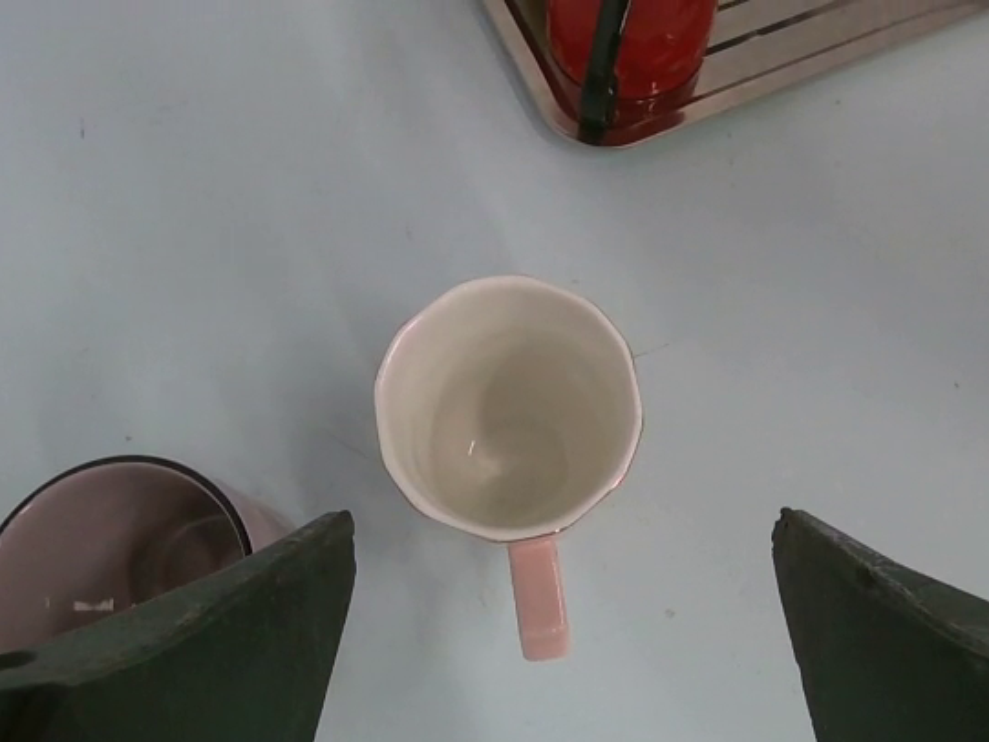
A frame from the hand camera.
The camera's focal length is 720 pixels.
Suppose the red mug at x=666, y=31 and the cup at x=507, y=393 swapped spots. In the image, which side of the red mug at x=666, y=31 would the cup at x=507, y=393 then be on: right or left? Right
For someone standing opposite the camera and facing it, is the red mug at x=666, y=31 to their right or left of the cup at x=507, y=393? Left
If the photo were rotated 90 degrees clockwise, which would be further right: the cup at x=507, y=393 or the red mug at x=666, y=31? The red mug
